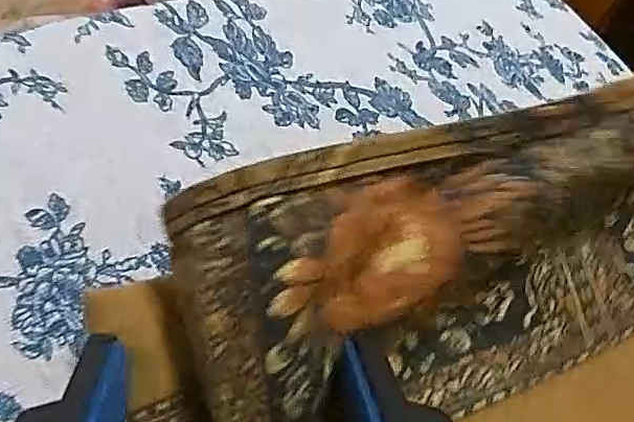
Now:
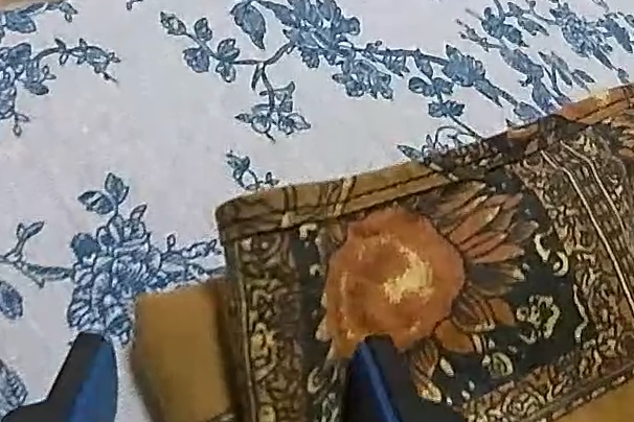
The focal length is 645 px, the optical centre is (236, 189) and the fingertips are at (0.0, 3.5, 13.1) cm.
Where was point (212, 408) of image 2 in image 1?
[151, 396]
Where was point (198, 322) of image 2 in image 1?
[144, 315]
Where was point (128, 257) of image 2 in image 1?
[67, 269]
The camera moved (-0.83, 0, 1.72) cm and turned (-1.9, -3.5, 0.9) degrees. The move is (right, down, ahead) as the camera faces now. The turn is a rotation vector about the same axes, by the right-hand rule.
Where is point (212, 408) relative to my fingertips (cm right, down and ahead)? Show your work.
Match in image 1: (151, 396)
Lens distortion: too large to triangulate
Depth ≈ 11.7 cm
Right of the camera ≈ -0.4 cm
Down from the camera ≈ 4.2 cm
From the fingertips = (right, down, depth) - fingertips = (-0.4, 4.2, 11.7) - (0.0, 3.5, 13.1) = (-0.4, 0.7, -1.4) cm
Between the fingers? yes
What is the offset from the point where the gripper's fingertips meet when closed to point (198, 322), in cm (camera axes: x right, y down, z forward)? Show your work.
Match in image 1: (144, 315)
Lens distortion: too large to triangulate
Depth ≈ 12.4 cm
Right of the camera = (x - centre x) · depth / focal length = (198 - 236) · 12.4 / 645 = -0.7 cm
Down from the camera = (y - centre y) · depth / focal length = (322 - 189) · 12.4 / 645 = 2.6 cm
From the fingertips = (right, down, depth) - fingertips = (-0.7, 2.6, 12.4) - (0.0, 3.5, 13.1) = (-0.7, -0.9, -0.7) cm
Between the fingers? maybe
